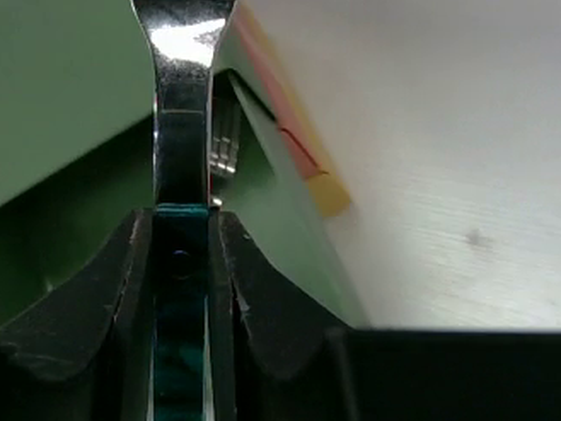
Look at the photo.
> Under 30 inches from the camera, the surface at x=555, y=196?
yes
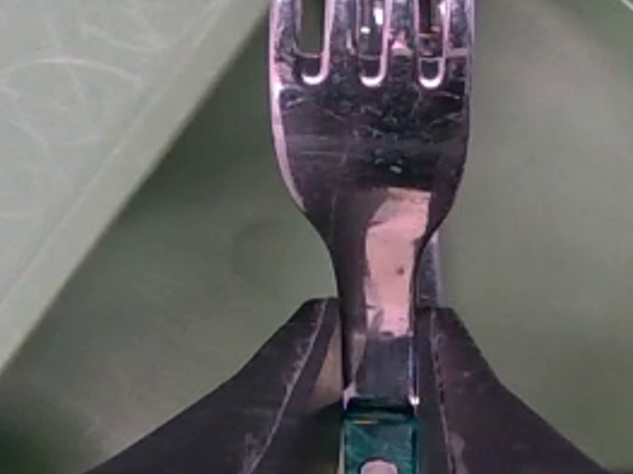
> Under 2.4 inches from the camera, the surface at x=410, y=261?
no
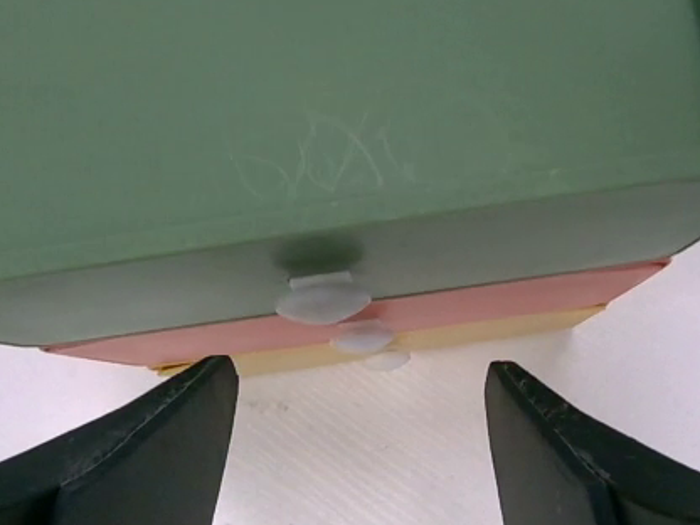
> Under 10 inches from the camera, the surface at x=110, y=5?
yes
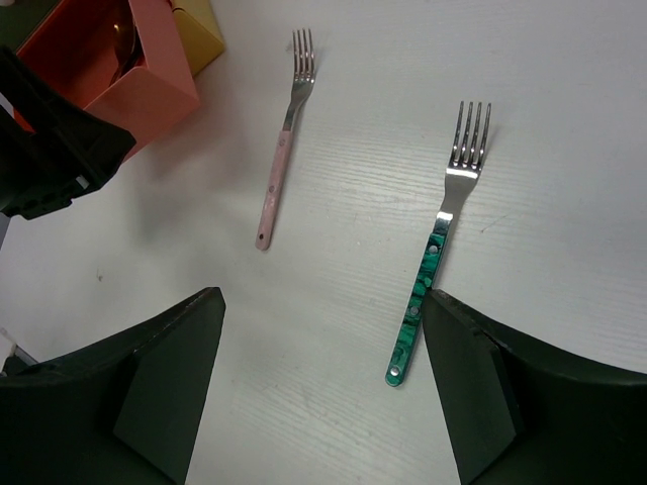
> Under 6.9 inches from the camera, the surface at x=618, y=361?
no
